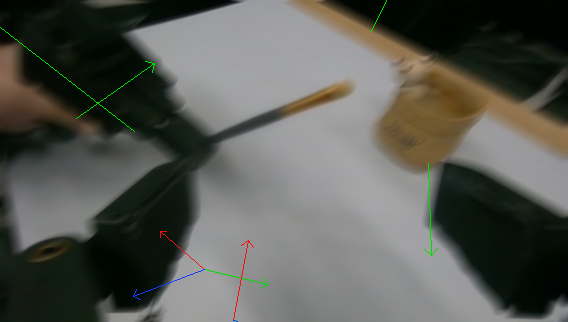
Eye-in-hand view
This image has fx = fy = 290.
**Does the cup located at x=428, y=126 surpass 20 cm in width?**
Nope

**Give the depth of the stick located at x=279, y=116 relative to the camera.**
18.0 cm

